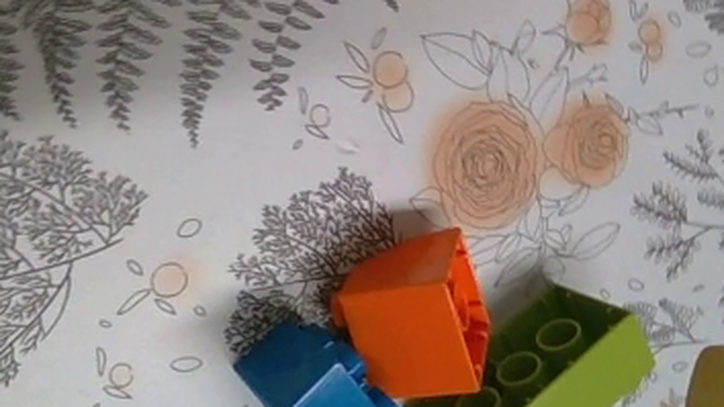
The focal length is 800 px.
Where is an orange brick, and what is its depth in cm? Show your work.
Position in the image: (418, 313)
Opposite edges: (390, 248), (439, 395)
Size in the image = √((439 − 390)² + (395 − 248)²) = 155 px
Physical size ≈ 3.9 cm
Distance = focal length × physical size / size in the image = 800 × 3.9 / 155 = 20.1 cm
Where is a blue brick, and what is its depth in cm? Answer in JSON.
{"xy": [322, 405], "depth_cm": 18.3}
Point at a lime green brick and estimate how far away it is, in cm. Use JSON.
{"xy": [536, 391], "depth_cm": 21.6}
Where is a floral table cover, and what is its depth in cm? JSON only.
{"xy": [25, 13], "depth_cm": 18.4}
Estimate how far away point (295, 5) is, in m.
0.21
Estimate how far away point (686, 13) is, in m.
0.26
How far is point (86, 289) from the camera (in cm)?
19.2
